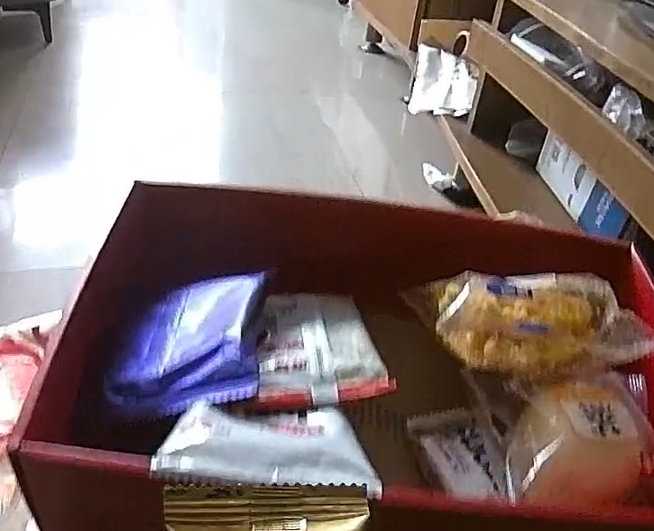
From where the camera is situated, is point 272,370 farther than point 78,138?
No

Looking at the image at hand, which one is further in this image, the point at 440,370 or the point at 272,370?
the point at 440,370

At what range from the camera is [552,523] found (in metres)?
0.20

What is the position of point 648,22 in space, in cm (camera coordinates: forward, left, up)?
(73.0, -39.4, 31.9)

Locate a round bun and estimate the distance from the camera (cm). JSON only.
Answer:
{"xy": [579, 444], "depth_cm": 23.7}

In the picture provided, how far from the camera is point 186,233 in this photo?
1.121 feet

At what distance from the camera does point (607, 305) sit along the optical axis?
27.5 centimetres

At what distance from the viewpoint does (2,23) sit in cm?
165.3

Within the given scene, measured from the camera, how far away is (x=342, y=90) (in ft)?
4.64

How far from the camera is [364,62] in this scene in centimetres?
159.8

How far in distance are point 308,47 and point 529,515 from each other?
5.178ft

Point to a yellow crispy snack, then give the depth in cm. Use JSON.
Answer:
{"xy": [525, 322], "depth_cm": 26.2}

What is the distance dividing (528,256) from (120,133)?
93.2 cm

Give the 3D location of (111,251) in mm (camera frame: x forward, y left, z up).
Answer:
(292, 96, 8)

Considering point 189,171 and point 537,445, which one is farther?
point 189,171

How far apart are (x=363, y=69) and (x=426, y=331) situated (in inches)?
50.72

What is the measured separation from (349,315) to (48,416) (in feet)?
0.49

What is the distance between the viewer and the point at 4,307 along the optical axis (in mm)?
726

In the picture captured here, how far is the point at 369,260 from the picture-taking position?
35.1cm
